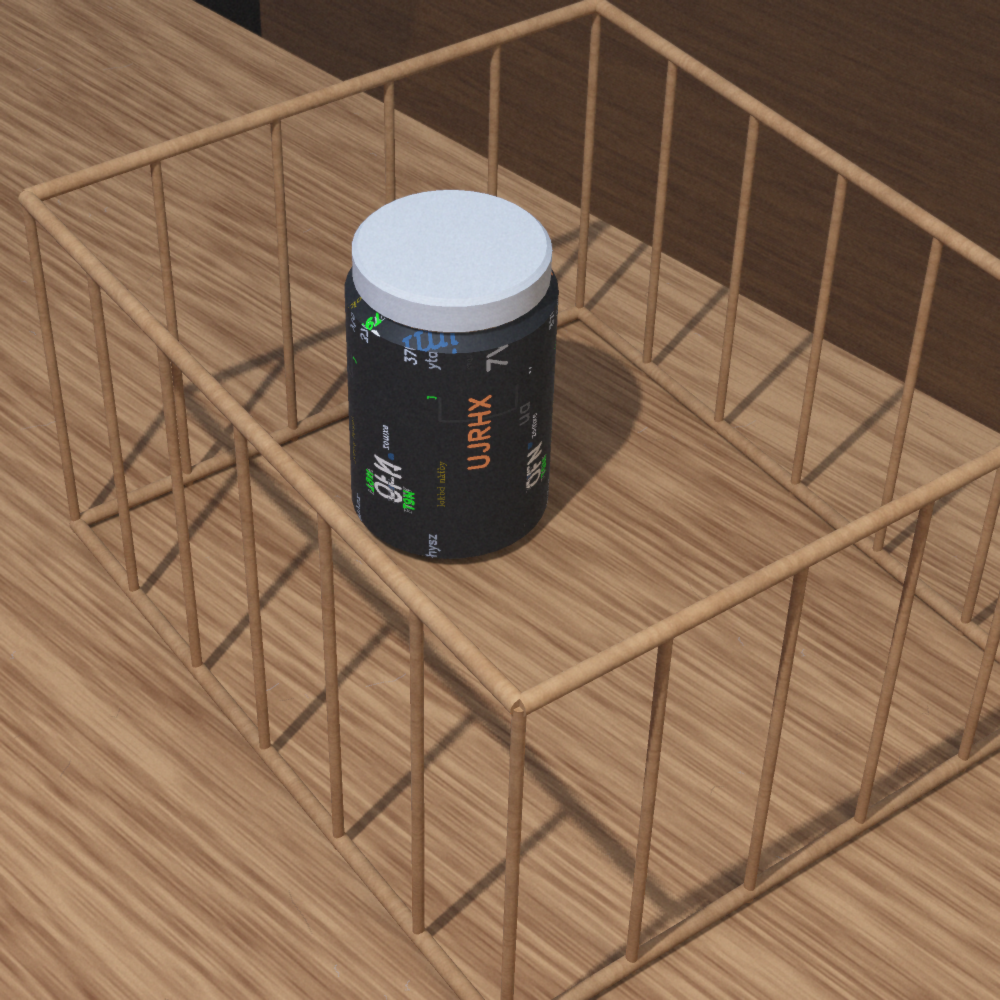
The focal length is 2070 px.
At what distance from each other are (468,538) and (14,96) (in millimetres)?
415

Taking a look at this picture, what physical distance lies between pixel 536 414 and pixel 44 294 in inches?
7.21

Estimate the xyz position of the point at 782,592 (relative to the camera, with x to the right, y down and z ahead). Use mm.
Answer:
(108, 35, 792)

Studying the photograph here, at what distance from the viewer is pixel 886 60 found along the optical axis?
9.474 feet

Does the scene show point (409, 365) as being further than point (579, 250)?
No

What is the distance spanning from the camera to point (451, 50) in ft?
2.568

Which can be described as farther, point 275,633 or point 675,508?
point 675,508

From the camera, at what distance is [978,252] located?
69.0cm

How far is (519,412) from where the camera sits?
2.485 feet

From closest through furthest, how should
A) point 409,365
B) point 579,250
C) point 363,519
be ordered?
point 409,365 < point 363,519 < point 579,250

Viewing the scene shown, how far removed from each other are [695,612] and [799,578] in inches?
1.58

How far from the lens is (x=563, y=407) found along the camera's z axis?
0.873 metres

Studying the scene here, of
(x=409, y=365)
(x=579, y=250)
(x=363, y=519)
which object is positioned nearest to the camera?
(x=409, y=365)

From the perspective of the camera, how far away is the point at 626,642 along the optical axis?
55.0cm

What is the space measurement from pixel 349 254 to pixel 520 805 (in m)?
0.445

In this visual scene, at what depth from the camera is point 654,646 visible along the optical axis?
55.4cm

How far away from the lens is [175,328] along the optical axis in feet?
2.553

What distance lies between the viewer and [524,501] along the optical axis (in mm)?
791

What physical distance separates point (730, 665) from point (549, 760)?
0.083 metres

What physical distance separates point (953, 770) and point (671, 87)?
280 mm

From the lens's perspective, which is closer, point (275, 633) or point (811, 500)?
point (275, 633)

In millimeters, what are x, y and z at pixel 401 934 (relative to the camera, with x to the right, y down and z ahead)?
(-32, 141, 669)

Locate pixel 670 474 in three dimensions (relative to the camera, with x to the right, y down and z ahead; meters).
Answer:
(0.069, -0.010, 0.842)
